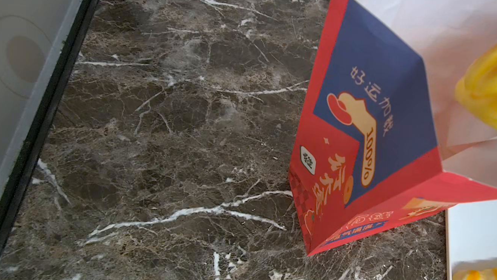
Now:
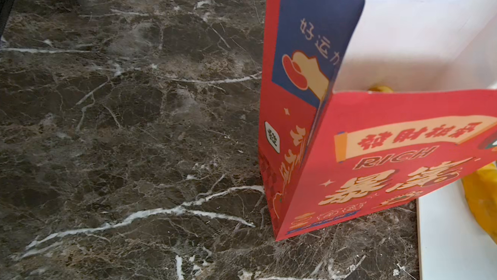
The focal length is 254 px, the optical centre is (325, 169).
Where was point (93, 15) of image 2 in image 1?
[152, 33]
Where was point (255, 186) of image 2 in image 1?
[288, 191]
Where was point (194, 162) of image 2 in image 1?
[233, 166]
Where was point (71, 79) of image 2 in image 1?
[132, 88]
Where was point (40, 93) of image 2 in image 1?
[107, 101]
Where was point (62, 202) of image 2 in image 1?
[120, 197]
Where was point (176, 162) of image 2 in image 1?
[217, 165]
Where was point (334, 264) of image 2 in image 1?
[360, 272]
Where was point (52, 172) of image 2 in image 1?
[113, 170]
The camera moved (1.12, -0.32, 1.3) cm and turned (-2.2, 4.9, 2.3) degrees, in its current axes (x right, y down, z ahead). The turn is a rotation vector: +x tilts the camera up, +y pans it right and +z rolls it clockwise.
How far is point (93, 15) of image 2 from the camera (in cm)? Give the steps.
In image 1: (152, 33)
Lens distortion: small, but non-square pixels can throw off triangulation
Estimated depth ~ 35.4 cm
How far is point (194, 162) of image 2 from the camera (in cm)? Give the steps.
In image 1: (233, 166)
Lens distortion: small
Corrected for the turn = (233, 166) rotated by (2.2, -4.9, -2.3) degrees = (207, 160)
Disparity in x = 207 - 194 = 13 px
Pixels from centre = 207 - 325 = -118 px
Depth = (focal length * move right - pixels from centre * move ahead) / disparity = (254 * 1.12 - (-118) * 1.3) / 13 = (284.48 - (-153.4)) / 13 = 437.88 / 13 = 33.7 cm
